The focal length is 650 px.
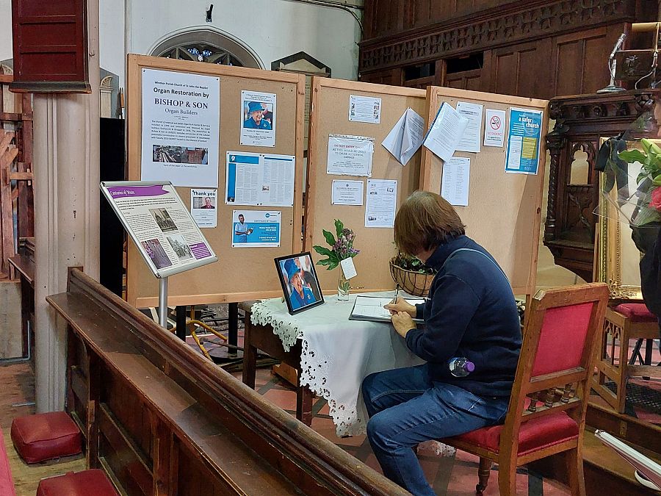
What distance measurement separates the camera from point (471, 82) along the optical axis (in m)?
6.89

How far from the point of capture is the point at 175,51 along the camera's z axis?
7.79m

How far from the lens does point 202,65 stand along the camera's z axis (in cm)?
294

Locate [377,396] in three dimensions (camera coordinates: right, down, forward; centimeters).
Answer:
(18, 57, 253)

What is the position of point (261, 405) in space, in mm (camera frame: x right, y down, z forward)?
(-147, 334, 1391)

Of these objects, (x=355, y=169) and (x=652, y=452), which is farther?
(x=355, y=169)

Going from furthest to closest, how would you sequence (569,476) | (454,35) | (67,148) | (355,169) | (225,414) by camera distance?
(454,35) > (355,169) > (67,148) > (569,476) > (225,414)

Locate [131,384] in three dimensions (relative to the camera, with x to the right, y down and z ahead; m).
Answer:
(-0.57, 0.39, 1.89)

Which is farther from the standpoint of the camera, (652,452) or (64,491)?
(652,452)

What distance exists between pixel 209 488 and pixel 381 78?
7133 mm

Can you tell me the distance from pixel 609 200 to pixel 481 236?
157 cm

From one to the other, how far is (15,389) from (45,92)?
1.88m

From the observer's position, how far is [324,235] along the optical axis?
295 centimetres

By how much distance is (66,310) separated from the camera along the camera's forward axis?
8.71ft

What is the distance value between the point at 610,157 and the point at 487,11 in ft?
15.1

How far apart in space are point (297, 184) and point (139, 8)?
482cm

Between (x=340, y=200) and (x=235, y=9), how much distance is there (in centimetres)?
509

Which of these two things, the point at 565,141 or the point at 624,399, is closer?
the point at 624,399

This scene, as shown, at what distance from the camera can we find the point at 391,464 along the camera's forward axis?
220cm

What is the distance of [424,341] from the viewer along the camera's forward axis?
226 cm

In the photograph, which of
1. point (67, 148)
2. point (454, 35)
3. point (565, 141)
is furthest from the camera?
point (454, 35)

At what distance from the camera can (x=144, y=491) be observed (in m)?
2.03

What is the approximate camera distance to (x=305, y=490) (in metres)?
1.22
